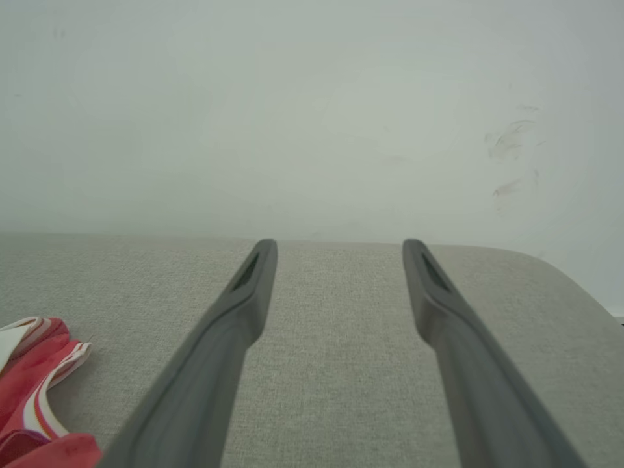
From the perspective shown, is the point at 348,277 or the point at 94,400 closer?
the point at 94,400

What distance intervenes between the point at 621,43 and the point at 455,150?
1.017ft

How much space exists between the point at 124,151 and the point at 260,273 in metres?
0.60

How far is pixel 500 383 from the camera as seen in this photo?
0.06m

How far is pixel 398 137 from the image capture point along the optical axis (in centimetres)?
54.0

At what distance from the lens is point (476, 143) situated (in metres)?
0.54

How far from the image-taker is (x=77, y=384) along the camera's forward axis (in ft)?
0.74

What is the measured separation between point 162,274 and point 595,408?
400 mm

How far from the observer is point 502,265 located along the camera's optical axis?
0.39 metres

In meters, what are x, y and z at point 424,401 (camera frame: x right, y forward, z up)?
(0.080, 0.217, -0.119)

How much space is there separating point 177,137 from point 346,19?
33.9cm

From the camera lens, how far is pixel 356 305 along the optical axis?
0.993 ft

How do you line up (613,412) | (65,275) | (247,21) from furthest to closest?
(247,21), (65,275), (613,412)

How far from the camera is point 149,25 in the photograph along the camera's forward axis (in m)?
0.49

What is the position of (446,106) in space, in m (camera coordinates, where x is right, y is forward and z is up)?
(0.227, 0.513, 0.215)

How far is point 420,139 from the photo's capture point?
1.767 ft

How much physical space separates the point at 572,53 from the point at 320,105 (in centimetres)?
41.9

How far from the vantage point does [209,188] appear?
1.982 ft

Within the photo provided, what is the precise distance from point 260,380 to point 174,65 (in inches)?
19.75

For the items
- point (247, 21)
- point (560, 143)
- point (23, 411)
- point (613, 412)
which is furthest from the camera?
point (560, 143)

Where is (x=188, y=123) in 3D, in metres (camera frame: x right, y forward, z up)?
(-0.209, 0.552, 0.189)

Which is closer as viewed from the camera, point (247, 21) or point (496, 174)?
point (247, 21)

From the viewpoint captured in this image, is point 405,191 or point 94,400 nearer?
point 94,400
